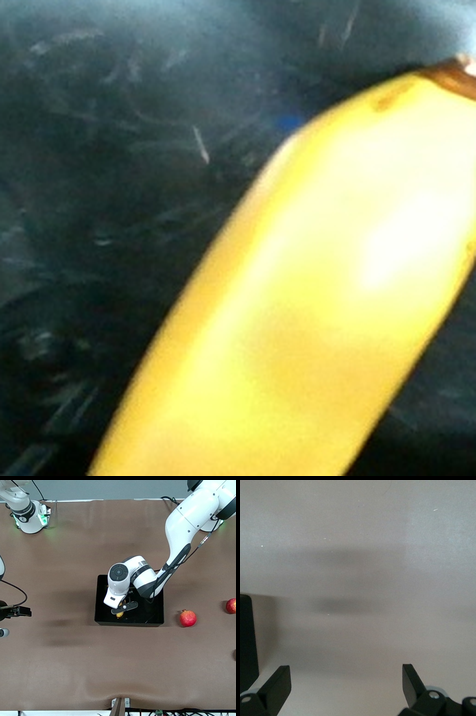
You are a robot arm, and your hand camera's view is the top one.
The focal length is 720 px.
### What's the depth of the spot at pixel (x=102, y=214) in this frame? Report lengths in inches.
The spot at pixel (x=102, y=214) appears at a camera distance of 5.3 inches.

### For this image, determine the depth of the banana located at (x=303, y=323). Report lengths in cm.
The banana located at (x=303, y=323) sits 9.9 centimeters from the camera.

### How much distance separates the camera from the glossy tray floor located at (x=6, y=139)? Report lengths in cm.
From the lens, the glossy tray floor located at (x=6, y=139) is about 13.5 centimeters away.

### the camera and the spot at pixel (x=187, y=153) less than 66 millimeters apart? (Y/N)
N.

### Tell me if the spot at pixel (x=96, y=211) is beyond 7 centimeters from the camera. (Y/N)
Y.

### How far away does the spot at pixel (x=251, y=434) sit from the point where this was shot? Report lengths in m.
The spot at pixel (x=251, y=434) lies at roughly 0.101 meters from the camera.

